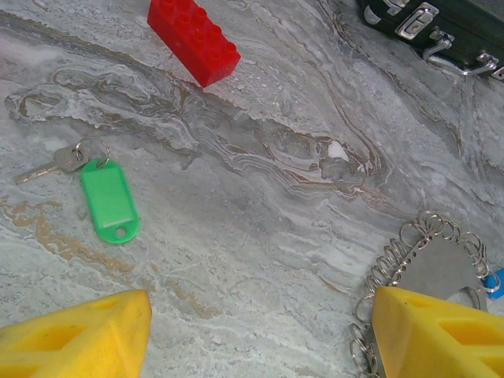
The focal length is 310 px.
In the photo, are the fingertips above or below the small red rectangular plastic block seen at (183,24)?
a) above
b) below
b)

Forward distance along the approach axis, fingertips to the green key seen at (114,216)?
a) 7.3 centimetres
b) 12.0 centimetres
a)

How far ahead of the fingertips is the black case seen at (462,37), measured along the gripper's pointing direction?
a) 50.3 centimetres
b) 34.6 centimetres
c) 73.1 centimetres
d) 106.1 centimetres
b)

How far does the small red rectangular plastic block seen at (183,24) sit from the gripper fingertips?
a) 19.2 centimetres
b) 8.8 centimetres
a)

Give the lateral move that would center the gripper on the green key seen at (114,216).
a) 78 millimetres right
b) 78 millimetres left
b)

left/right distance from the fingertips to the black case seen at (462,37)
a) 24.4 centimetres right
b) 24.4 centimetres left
a)

